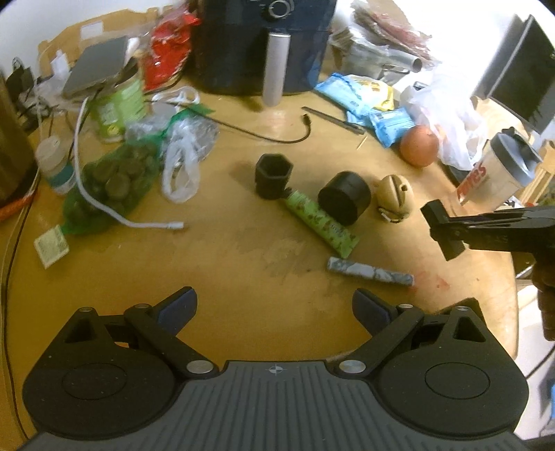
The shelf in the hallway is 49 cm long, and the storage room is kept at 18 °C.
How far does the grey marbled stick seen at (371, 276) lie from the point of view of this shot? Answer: 10.5 inches.
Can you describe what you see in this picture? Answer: A wooden table holds several small objects, including dark blocks and two sticks, with bags, containers and cables around the edges and a black gripper in the foreground.
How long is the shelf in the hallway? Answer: The shelf in the hallway is 49 cm long.
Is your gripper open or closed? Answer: It looks open.
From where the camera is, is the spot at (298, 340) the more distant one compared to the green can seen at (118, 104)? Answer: No.
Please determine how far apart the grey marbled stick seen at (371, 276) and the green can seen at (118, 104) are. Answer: 15.3 inches.
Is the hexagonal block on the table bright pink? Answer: No, the hexagonal block is black.
